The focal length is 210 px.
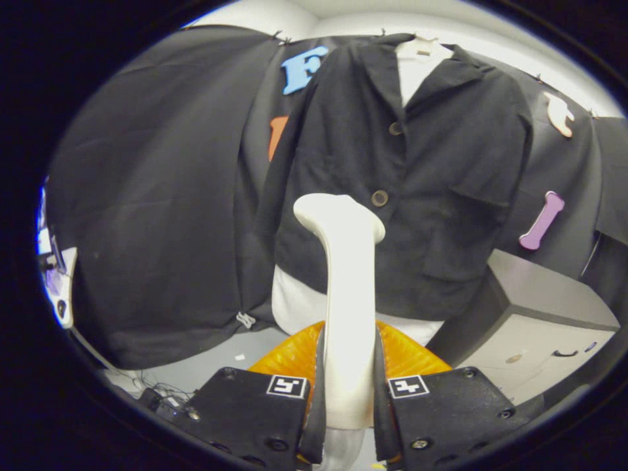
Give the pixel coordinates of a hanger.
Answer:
[422, 48]

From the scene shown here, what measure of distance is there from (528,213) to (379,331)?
894mm

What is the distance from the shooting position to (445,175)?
24.8 cm

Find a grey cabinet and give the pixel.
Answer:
(544, 321)

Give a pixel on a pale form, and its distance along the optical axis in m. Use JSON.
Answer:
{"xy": [295, 305], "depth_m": 0.398}

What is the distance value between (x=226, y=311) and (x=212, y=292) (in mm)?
235

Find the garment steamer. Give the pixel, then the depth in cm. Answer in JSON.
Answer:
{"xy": [346, 288], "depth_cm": 12.2}

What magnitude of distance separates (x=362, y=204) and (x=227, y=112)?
849mm

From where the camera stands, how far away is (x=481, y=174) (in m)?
0.22

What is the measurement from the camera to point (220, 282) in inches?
44.98

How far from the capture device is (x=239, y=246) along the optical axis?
1121mm

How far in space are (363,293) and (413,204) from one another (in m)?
0.21

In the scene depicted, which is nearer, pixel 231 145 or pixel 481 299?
pixel 481 299

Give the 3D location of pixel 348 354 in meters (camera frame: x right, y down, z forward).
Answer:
(0.015, 0.071, 0.092)

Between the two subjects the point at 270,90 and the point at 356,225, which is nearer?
the point at 356,225

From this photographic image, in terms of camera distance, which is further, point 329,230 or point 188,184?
point 188,184

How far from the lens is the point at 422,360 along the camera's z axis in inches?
2.95

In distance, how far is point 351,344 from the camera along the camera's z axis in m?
0.10

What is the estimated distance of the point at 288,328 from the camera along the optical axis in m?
0.43

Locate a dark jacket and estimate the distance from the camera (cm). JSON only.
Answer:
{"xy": [400, 177], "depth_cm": 27.7}

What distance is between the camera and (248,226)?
1.09 metres

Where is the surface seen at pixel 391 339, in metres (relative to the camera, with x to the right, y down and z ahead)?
(0.042, 0.069, 0.101)
